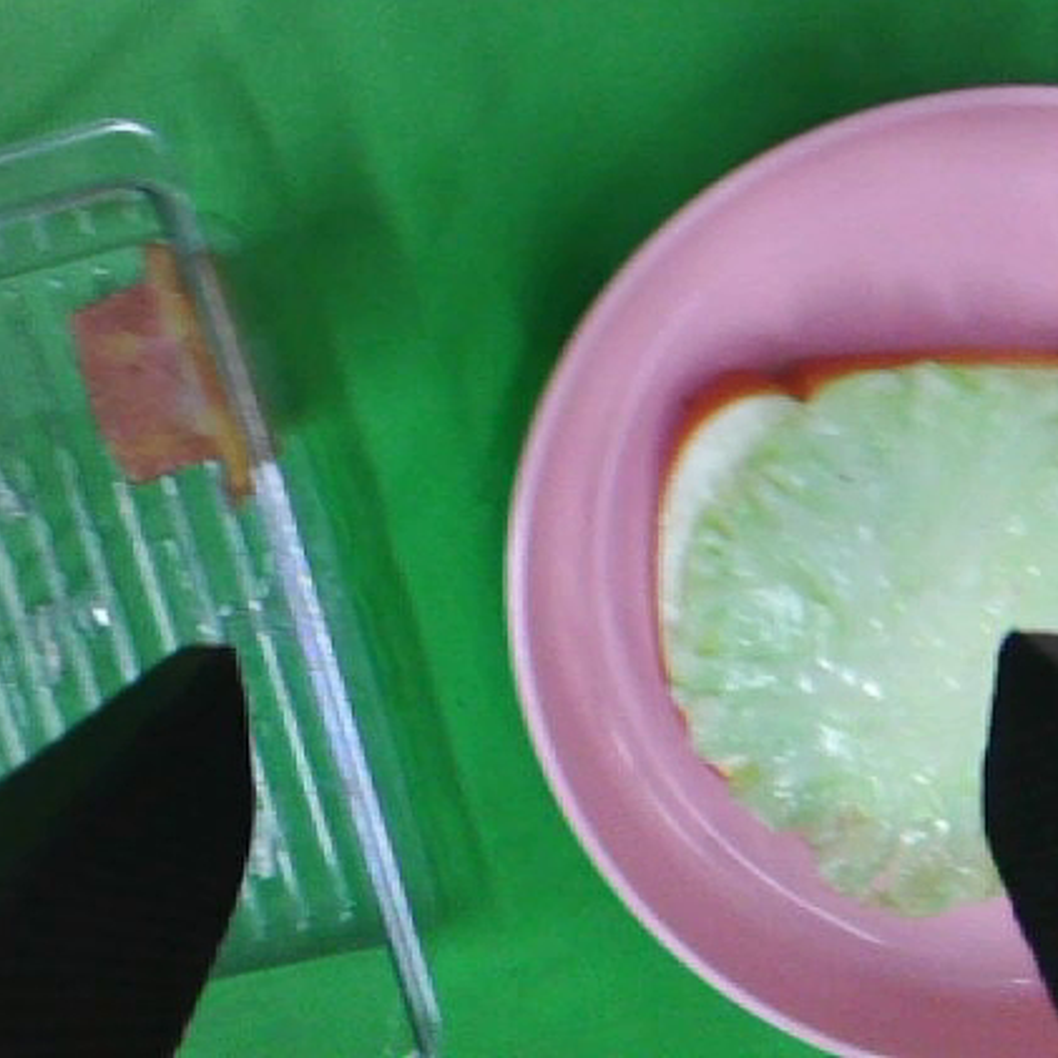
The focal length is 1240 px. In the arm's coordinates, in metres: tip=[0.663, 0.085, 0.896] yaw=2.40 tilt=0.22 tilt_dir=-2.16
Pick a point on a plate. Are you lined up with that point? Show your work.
Plate: at (1006, 217)
Where the gripper would land: (622, 445)
Error right in the picture ≈ 0.080 m
Error up in the picture ≈ 0.050 m
Picture right, in the arm's axes = (cos(yaw), sin(yaw)) = (cos(2.40), sin(2.40)) = (-0.737, 0.675)
Picture up, in the arm's axes = (-sin(yaw), cos(yaw)) = (-0.675, -0.737)
Move = error right × picture right + error up × picture up = 0.080 × (-0.737, 0.675) + 0.050 × (-0.675, -0.737) = (-0.093, 0.017) m
Goal = tip + move = (0.663, 0.085) + (-0.093, 0.017) = (0.570, 0.102) m
Distance to move = √((-0.093)² + 0.017²) = 0.095 m
Lined up (within 0.02 m)? 0.095 ≥ 0.02, so no
